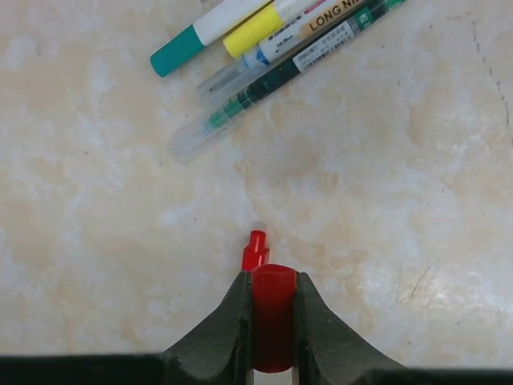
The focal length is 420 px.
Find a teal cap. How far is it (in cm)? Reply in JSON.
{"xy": [185, 45], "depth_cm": 20.8}
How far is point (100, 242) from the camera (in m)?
0.27
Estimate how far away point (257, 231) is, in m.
0.23
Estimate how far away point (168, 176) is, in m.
0.24
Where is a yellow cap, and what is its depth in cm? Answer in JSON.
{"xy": [264, 23], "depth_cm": 19.7}
